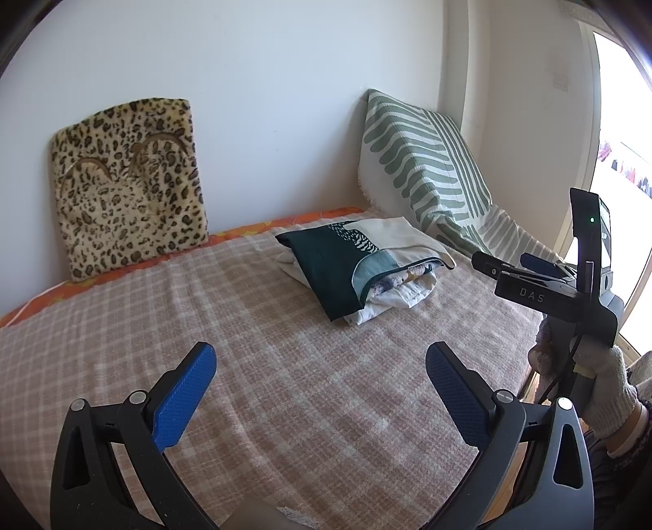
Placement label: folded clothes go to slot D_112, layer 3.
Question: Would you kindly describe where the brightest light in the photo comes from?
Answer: The window on the right

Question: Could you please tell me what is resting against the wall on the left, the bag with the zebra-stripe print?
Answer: The item on the left actually has a leopard-spot print, not zebra stripes.

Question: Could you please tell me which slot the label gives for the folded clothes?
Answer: Slot D_112

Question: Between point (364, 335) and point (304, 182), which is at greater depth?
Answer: point (304, 182)

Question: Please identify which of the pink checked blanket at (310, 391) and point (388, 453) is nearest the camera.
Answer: point (388, 453)

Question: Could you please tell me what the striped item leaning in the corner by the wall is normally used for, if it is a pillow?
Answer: Resting the head

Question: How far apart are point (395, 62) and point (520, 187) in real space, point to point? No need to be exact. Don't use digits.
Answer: nine hundred twenty-nine millimetres

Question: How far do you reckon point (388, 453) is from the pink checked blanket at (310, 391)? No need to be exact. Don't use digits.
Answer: one hundred nine millimetres

